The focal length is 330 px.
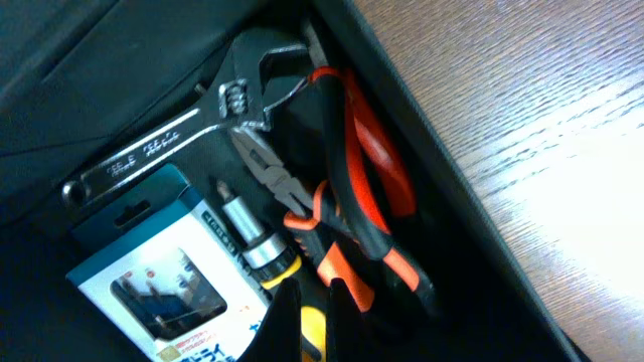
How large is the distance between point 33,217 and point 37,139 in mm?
92

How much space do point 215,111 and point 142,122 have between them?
41 millimetres

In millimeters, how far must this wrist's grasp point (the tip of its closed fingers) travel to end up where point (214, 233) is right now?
89

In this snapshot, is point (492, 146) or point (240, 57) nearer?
point (240, 57)

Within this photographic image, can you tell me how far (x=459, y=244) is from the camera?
178 mm

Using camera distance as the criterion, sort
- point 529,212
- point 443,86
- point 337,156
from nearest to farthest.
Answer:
1. point 337,156
2. point 443,86
3. point 529,212

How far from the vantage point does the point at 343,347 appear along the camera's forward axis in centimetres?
6.4

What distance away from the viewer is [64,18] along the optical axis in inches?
3.01

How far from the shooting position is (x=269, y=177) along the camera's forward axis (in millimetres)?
161

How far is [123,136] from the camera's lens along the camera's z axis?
0.549ft

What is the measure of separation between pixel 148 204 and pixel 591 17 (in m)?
0.240

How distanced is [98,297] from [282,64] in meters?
0.153

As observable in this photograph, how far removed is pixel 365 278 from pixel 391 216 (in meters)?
0.037

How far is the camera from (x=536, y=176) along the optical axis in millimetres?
176

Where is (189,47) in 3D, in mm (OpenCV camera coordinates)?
(-55, -55, 133)

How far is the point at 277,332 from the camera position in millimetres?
66

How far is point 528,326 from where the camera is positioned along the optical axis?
135 millimetres

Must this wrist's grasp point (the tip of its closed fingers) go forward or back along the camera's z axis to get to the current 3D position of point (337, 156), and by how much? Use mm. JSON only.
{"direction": "forward", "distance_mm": 45}

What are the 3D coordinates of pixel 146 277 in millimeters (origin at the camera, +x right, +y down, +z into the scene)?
(-91, 49, 168)

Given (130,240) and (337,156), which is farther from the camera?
(130,240)

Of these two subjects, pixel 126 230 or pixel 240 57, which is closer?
pixel 240 57

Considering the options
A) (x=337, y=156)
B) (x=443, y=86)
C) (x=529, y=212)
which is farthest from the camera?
(x=529, y=212)

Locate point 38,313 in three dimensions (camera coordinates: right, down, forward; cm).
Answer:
(-14.2, 6.6, 16.2)

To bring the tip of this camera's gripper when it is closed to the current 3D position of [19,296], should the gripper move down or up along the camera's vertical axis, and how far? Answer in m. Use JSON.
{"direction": "down", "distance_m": 0.023}

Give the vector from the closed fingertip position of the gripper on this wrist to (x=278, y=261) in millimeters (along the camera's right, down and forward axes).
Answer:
(-22, 8, 74)

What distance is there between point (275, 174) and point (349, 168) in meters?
0.040

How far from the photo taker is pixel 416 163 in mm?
167
